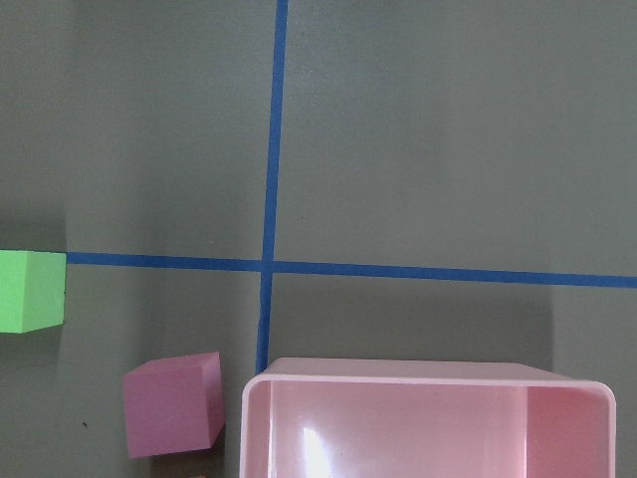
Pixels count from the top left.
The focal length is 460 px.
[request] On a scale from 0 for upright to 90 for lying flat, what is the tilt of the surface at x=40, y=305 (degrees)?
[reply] 1
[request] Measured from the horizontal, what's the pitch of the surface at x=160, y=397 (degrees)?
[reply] 3
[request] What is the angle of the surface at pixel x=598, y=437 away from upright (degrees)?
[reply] 3
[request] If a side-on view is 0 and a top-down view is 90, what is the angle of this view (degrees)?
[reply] 87
